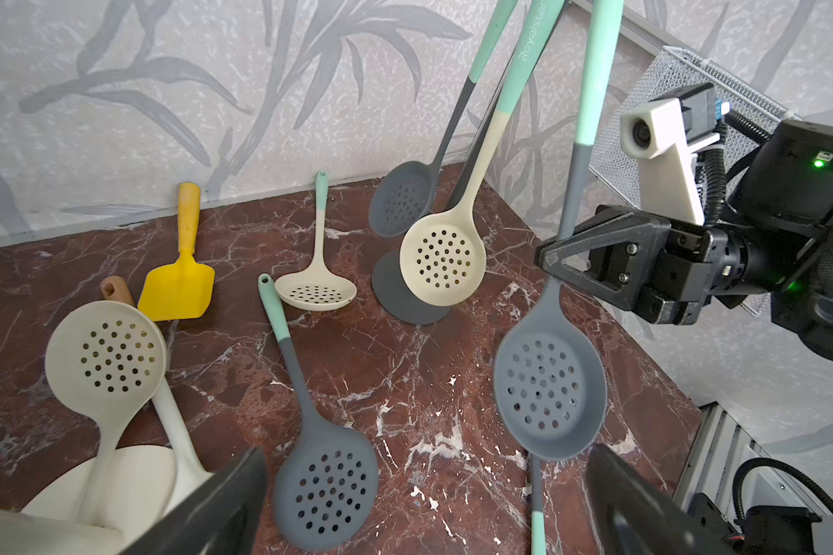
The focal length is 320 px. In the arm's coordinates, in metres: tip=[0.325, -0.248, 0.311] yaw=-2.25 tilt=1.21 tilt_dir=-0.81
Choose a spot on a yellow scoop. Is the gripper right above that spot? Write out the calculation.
Yellow scoop: at (176, 294)
Spot straight below the gripper: (326, 541)
Error right in the image ≈ -0.215 m
Error up in the image ≈ 0.211 m
Image right, in the arm's axes = (cos(yaw), sin(yaw)) = (cos(-2.25), sin(-2.25)) = (-0.628, -0.778)
Image up, in the arm's axes = (-sin(yaw), cos(yaw)) = (0.778, -0.628)
Move = error right * image right + error up * image up = -0.215 * (-0.628, -0.778) + 0.211 * (0.778, -0.628) = (0.299, 0.035) m
Target = tip + move = (0.325, -0.248) + (0.299, 0.035) = (0.624, -0.213) m
Distance to move = sqrt(0.299^2 + 0.035^2) = 0.301 m
Lined up (within 0.02 m)? 0.301 >= 0.02, so no
